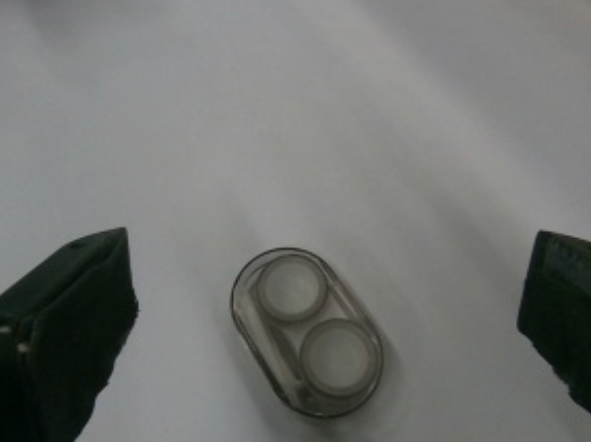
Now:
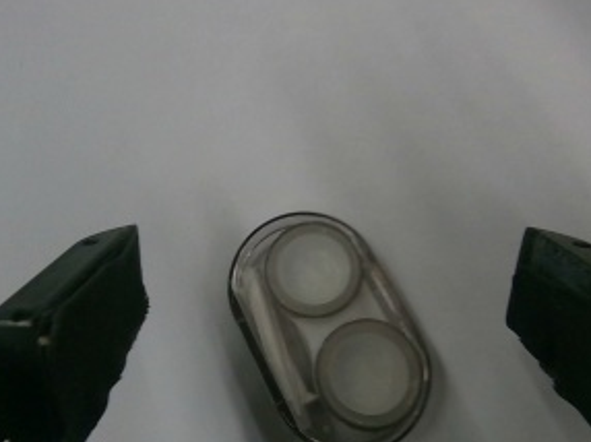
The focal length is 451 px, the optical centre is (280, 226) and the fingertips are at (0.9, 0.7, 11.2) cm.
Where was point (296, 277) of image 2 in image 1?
[280, 295]
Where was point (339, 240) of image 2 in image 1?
[309, 266]
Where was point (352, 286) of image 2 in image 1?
[321, 297]
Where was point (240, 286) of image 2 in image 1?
[240, 308]
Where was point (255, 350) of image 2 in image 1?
[254, 350]
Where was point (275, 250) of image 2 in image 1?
[263, 278]
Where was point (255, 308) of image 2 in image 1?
[252, 321]
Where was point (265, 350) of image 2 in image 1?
[262, 349]
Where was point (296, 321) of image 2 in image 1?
[283, 329]
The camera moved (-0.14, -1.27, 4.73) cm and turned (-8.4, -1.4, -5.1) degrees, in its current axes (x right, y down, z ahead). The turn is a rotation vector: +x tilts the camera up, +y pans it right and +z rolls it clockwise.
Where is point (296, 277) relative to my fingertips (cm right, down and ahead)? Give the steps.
Match in image 1: (280, 295)
Lens distortion: small
Corrected for the turn = (280, 295) rotated by (8.4, 1.4, 5.1) degrees = (288, 229)
Disparity in y = 229 - 277 = -48 px
Pixels from centre = 229 - 226 = 3 px
Depth = (focal length * move down - pixels from centre * move ahead) / disparity = (451 * (-1.27) - 3 * 4.73) / (-48) = (-572.77 - 14.19) / (-48) = -586.96 / (-48) = 12.2 cm
Right of the camera = (x - centre x) * depth / focal length = (296 - 280) * 12.2 / 451 = 0.4 cm
Down from the camera = (y - centre y) * depth / focal length = (277 - 226) * 12.2 / 451 = 1.4 cm
From the fingertips = (right, down, depth) - fingertips = (0.4, 1.4, 12.2) - (0.9, 0.7, 11.2) = (-0.5, 0.7, 1.0) cm
Between the fingers? maybe
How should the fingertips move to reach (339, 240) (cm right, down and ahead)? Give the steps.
Match in image 1: (309, 266)
Lens distortion: small
Corrected for the turn = (309, 266) rotated by (8.4, 1.4, 5.1) degrees = (319, 203)
Disparity in y = 203 - 240 = -37 px
Pixels from centre = 203 - 226 = -23 px
Depth = (focal length * move down - pixels from centre * move ahead) / disparity = (451 * (-1.27) - (-23) * 4.73) / (-37) = (-572.77 - (-108.79)) / (-37) = -463.98 / (-37) = 12.5 cm
Right of the camera = (x - centre x) * depth / focal length = (339 - 280) * 12.5 / 451 = 1.6 cm
Down from the camera = (y - centre y) * depth / focal length = (240 - 226) * 12.5 / 451 = 0.4 cm
From the fingertips = (right, down, depth) - fingertips = (1.6, 0.4, 12.5) - (0.9, 0.7, 11.2) = (0.7, -0.3, 1.3) cm
Between the fingers? maybe
